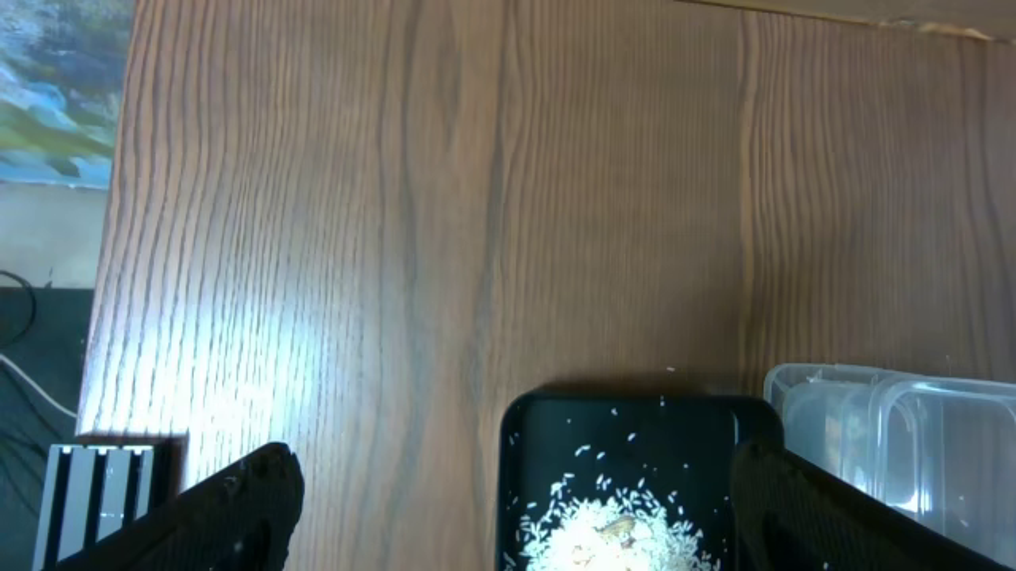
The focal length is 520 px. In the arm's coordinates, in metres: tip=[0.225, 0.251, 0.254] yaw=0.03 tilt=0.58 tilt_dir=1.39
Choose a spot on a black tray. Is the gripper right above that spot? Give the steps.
Black tray: at (689, 429)
Spot straight below the gripper: (455, 376)
Error right in the image ≈ 0.168 m
Error up in the image ≈ -0.036 m
Image right, in the arm's axes = (cos(yaw), sin(yaw)) = (cos(0.03), sin(0.03)) = (1.000, 0.030)
Image up, in the arm's axes = (-sin(yaw), cos(yaw)) = (-0.030, 1.000)
Move = error right * image right + error up * image up = 0.168 * (1.000, 0.030) + (-0.036) * (-0.030, 1.000) = (0.169, -0.031) m
Target = tip + move = (0.225, 0.251) + (0.169, -0.031) = (0.394, 0.220) m
Distance to move = sqrt(0.169^2 + (-0.031)^2) = 0.172 m
Lined up (within 0.02 m)? 0.172 >= 0.02, so no
